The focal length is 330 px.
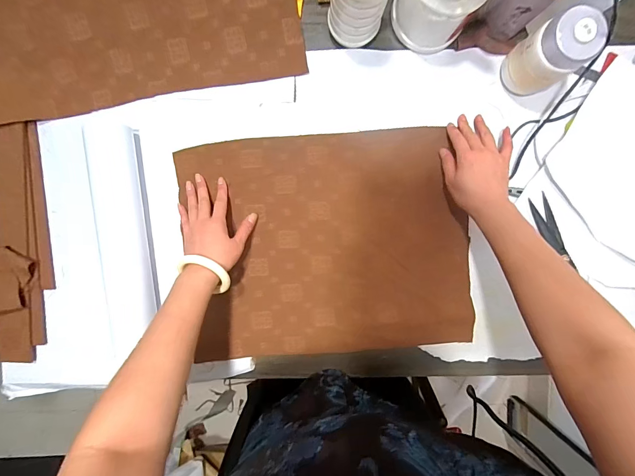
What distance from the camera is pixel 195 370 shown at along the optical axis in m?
0.573

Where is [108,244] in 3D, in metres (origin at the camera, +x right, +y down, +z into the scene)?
(-0.316, 0.010, 0.503)

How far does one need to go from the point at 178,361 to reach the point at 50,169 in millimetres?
410

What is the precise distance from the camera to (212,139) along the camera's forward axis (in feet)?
1.804

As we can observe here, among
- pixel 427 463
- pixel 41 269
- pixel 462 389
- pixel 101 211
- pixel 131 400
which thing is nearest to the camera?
pixel 427 463

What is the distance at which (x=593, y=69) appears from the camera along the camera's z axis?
21.58 inches

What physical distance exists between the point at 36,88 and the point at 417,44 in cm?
60.5

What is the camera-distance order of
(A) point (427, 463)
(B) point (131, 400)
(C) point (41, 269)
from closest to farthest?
(A) point (427, 463) → (B) point (131, 400) → (C) point (41, 269)

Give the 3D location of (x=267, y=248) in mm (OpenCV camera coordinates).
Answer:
(-84, 18, 561)

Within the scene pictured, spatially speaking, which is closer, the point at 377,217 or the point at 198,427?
the point at 377,217

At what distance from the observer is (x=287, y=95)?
0.539 m

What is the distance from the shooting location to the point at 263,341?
574mm

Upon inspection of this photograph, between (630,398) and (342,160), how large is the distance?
1.412 ft

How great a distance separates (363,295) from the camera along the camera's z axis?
1.889 feet

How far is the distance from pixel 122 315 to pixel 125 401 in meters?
0.227

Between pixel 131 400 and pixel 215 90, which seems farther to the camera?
pixel 215 90

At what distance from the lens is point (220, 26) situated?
0.512m

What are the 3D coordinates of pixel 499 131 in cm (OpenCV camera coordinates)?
(29.5, -17.3, 54.1)

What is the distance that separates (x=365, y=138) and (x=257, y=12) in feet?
0.818

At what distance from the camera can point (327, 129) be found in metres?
0.548

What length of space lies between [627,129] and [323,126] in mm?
499

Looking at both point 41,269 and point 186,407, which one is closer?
point 41,269

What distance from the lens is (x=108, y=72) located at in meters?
0.528
